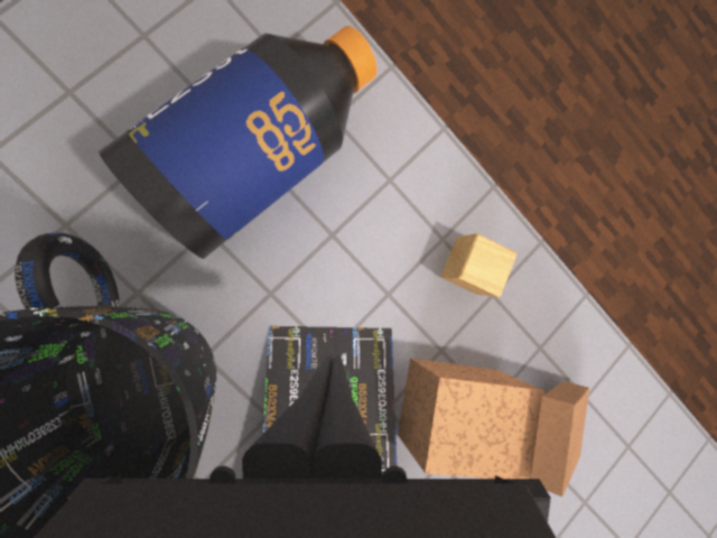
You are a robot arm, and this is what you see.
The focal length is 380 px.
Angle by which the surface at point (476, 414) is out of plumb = 90°
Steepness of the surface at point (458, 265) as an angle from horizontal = 89°
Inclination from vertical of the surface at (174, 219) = 59°
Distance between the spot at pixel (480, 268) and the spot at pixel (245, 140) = 147 mm
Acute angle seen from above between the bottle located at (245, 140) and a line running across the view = 41°
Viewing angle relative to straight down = 11°
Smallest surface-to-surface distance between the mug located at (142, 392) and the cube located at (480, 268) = 145 mm
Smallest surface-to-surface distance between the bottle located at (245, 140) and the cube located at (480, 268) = 94 mm
